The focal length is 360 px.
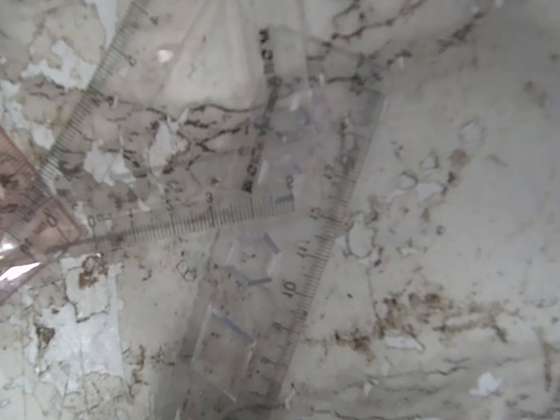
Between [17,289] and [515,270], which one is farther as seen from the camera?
[515,270]

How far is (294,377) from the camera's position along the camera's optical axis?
0.337 feet

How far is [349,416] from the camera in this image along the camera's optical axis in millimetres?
107

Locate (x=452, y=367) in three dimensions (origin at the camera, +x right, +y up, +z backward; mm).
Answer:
(48, -43, -111)

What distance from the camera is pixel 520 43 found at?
10.3 centimetres

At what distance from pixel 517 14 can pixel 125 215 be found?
105 mm

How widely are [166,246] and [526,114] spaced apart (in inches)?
3.77

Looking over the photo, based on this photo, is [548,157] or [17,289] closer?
[17,289]

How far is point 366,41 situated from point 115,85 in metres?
0.061

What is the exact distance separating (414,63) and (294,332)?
7.0 centimetres

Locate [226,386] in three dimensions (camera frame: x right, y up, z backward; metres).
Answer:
(-0.016, -0.048, -0.099)

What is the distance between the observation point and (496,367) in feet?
0.373

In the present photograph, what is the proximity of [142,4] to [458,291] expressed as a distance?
10.7 cm

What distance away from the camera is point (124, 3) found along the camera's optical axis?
83mm

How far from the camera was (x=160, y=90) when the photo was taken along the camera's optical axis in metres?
0.087

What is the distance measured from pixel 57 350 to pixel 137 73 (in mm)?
73

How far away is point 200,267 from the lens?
0.307 feet

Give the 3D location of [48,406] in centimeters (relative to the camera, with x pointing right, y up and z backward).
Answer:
(-6.7, -5.3, -9.0)

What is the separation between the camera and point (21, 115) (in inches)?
3.18

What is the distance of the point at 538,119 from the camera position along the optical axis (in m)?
0.106
